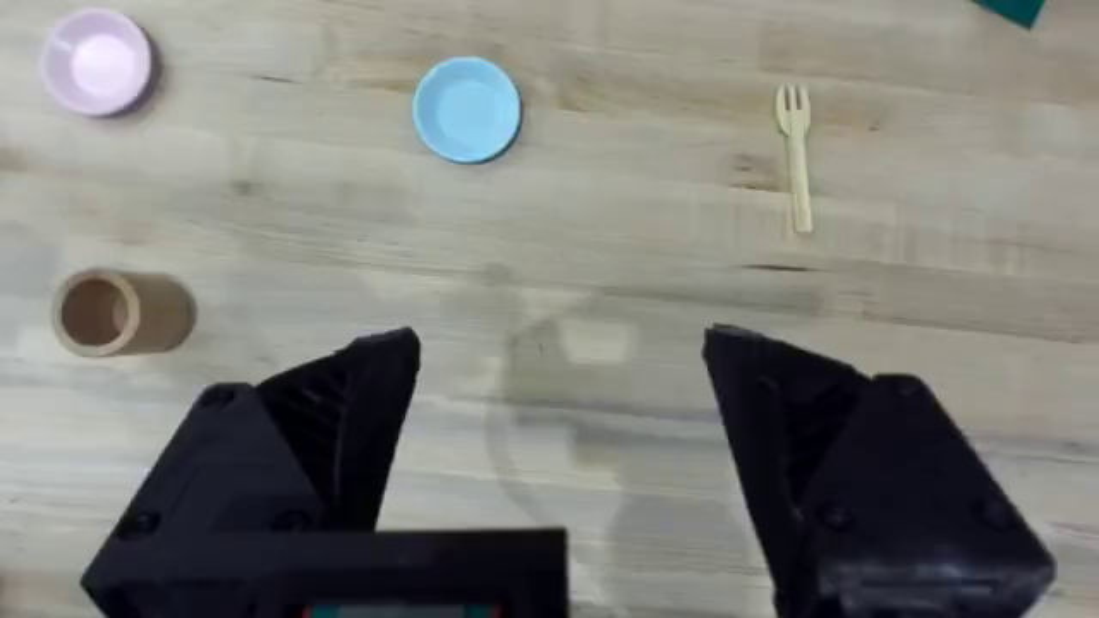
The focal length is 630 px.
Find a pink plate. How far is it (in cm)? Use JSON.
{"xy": [97, 64], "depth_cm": 46.3}
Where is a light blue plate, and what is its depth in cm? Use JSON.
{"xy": [466, 110], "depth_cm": 47.0}
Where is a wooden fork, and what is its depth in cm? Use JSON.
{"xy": [794, 157], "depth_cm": 47.8}
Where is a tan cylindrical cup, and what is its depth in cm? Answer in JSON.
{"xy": [121, 313], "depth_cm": 44.2}
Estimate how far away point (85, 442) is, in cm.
45.8
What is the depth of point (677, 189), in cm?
47.8
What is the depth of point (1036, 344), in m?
0.483
